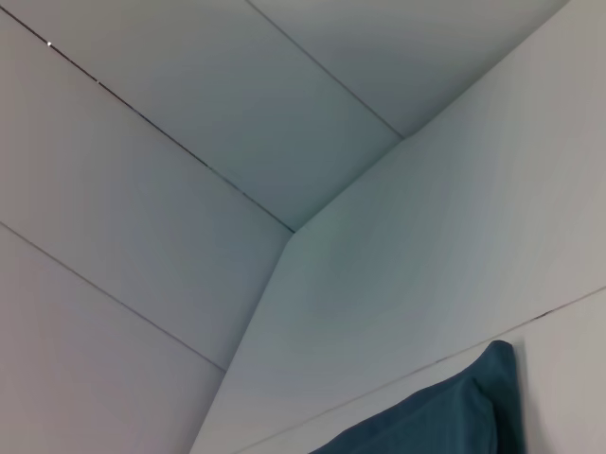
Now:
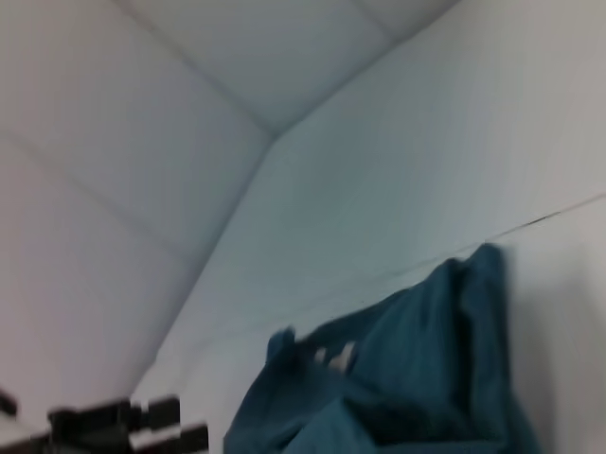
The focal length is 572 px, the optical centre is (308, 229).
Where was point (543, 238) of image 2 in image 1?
[547, 334]
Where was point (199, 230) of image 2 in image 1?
[221, 330]
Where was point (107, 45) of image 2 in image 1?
[130, 163]
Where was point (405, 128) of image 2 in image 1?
[412, 223]
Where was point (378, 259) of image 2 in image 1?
[394, 357]
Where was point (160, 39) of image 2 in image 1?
[179, 152]
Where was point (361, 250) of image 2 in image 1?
[378, 347]
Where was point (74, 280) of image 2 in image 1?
[100, 390]
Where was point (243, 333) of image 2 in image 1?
[268, 438]
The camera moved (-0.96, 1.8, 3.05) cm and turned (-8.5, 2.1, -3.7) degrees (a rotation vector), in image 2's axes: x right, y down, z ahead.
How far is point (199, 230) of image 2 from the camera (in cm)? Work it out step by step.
Same point in image 1: (221, 330)
Lens distortion: small
Corrected for the turn = (221, 330) rotated by (8.5, -2.1, 3.7) degrees = (197, 238)
Disparity in y = 238 - 230 = 8 px, too small to triangulate
Estimated depth ≈ 113.3 cm
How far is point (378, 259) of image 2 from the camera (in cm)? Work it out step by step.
Same point in image 1: (394, 357)
Lens distortion: small
Corrected for the turn = (394, 357) rotated by (8.5, -2.1, 3.7) degrees = (365, 274)
Disparity in y = 274 - 259 = 15 px
Pixels from centre = 274 - 229 = 45 px
Depth = (focal length · move down - pixels from centre · move ahead) / disparity = (572 · 1.8 - 45 · 3.05) / 15 = (1029.6 - 137.25) / 15 = 892.35 / 15 = 59.5 cm
